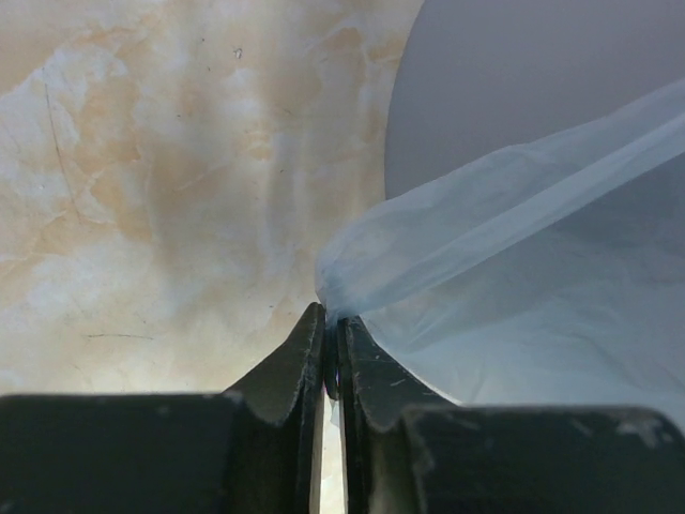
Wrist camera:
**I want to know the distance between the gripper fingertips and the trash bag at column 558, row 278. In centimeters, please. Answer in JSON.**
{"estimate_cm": 10.1}

